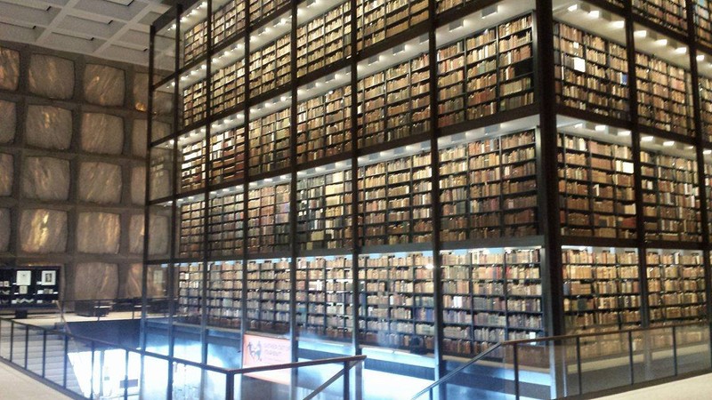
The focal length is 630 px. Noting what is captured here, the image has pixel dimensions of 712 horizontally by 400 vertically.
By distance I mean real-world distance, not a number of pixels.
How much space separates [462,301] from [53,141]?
48.6ft

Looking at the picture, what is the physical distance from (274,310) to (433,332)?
13.8 ft

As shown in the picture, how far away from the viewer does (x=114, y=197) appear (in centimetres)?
1964

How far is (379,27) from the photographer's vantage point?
942cm

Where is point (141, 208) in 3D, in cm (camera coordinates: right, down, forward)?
(-680, 27, 2012)

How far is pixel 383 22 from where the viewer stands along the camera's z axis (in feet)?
30.7

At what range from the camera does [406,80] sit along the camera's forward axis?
9188 millimetres

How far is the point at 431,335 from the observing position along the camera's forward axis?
337 inches

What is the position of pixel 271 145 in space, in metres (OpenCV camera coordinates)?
(-1.58, -1.03, 11.93)

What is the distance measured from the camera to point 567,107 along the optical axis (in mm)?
7195

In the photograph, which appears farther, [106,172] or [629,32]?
[106,172]

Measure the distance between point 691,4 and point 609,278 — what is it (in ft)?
14.7

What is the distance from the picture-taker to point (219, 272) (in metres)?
13.7

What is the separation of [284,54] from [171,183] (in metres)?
5.16

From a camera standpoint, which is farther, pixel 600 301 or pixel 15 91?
pixel 15 91

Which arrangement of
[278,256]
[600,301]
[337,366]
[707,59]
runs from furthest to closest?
[278,256] → [707,59] → [600,301] → [337,366]

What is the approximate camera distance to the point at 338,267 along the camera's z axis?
1035 cm

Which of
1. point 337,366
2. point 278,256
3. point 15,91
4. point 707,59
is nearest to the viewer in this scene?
point 337,366

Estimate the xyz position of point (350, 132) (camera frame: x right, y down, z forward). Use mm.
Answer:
(-91, -1075, 10008)

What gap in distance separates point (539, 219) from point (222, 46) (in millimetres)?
8418

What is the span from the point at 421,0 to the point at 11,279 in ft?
45.8

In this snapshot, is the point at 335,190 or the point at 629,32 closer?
the point at 629,32

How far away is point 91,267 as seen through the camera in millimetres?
18938
